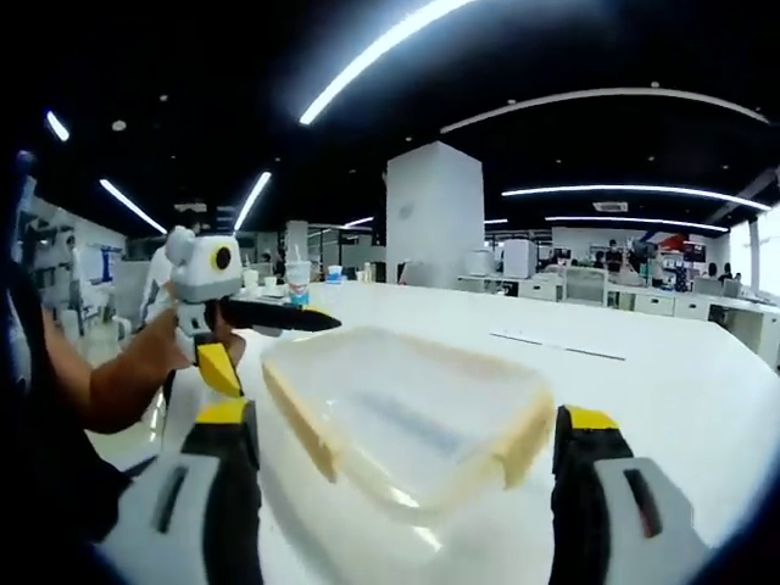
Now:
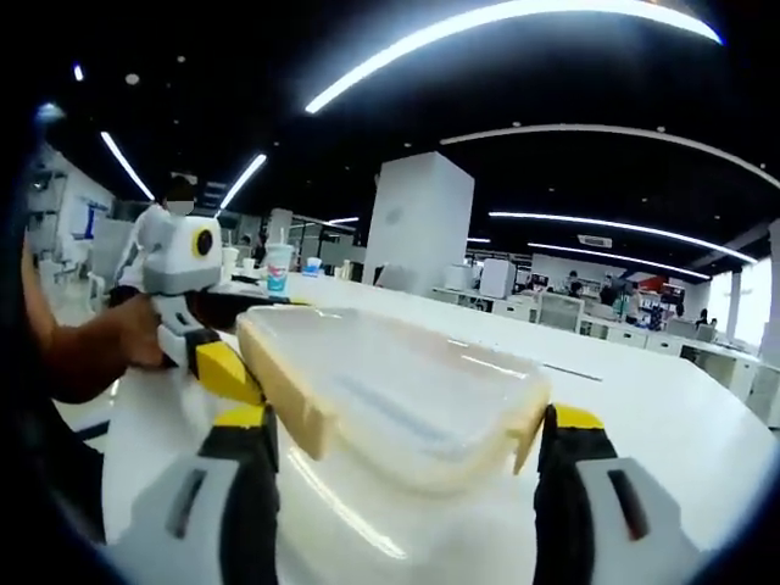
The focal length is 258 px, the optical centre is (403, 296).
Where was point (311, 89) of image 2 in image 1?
[303, 98]
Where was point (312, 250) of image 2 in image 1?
[333, 255]
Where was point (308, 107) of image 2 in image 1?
[303, 118]
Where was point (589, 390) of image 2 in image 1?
[612, 373]
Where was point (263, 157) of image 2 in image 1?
[268, 175]
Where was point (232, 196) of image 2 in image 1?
[244, 217]
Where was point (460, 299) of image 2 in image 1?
[485, 284]
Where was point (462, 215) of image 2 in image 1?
[475, 199]
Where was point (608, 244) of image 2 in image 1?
[624, 208]
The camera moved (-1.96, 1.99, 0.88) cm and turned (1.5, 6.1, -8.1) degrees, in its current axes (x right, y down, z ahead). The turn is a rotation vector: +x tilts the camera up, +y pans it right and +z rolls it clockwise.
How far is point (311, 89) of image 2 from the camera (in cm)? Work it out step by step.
In image 1: (303, 98)
Lens distortion: too large to triangulate
Depth by eye ≈ 200.7 cm
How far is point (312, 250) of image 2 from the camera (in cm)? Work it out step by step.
In image 1: (333, 255)
Lens distortion: small
Corrected for the turn = (333, 255) rotated by (-1.5, -6.1, 8.1) degrees = (309, 249)
Shift in x = 309 - 312 = -3 px, too small to triangulate
Depth by eye ≈ 513.4 cm
